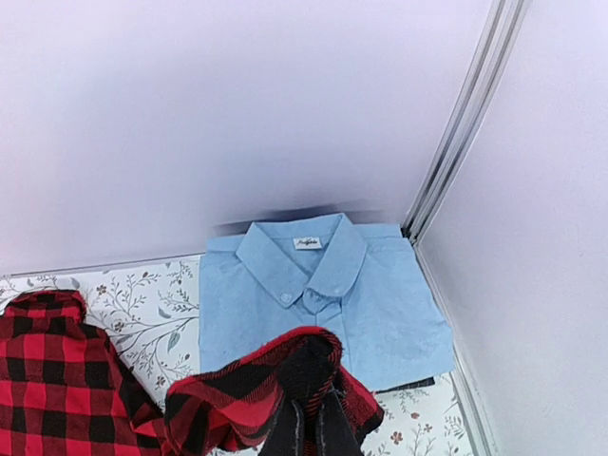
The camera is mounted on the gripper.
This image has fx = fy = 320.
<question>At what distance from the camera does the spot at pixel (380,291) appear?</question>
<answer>14.0 inches</answer>
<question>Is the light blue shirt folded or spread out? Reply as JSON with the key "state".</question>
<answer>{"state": "folded"}</answer>
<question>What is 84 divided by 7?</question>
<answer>It is 12.</answer>
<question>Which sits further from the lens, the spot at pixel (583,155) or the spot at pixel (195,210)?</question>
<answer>the spot at pixel (195,210)</answer>
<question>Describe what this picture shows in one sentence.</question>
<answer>A dark gripper is in front of a red and black checked garment, with a light blue collared shirt lying behind it on a floral surface beside pale walls.</answer>
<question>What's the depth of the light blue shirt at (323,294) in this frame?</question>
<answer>13.6 inches</answer>
